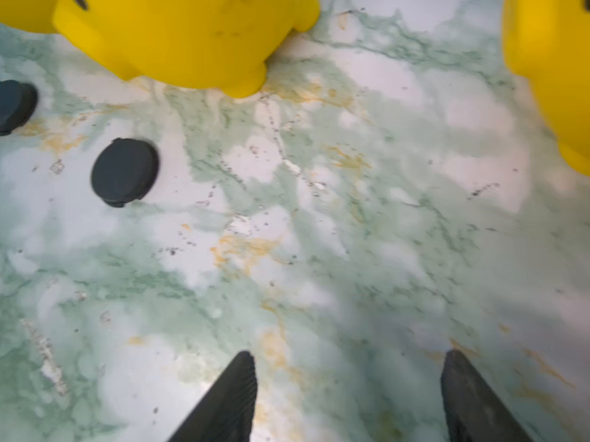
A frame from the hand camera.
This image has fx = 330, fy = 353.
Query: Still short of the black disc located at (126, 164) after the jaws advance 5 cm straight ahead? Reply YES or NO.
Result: YES.
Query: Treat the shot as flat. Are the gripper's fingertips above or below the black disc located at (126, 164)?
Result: Below.
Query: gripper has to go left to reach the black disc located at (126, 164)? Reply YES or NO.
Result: YES.
